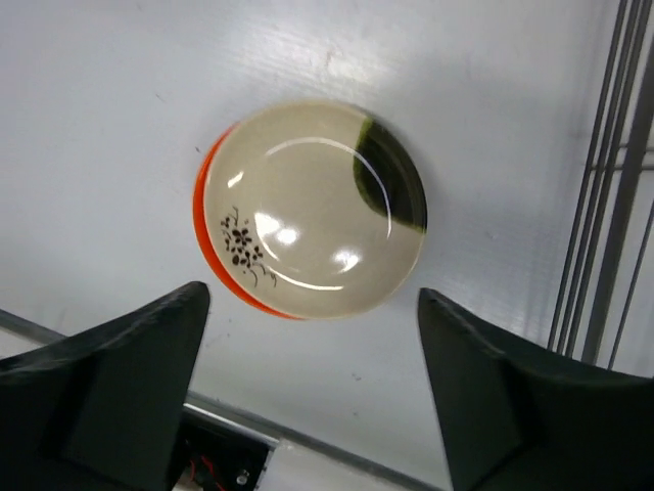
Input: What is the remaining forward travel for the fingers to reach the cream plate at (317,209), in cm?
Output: 12.8 cm
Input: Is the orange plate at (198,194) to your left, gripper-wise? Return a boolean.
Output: True
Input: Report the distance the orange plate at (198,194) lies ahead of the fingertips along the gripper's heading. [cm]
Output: 13.0 cm
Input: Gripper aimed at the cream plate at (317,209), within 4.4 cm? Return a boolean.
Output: False
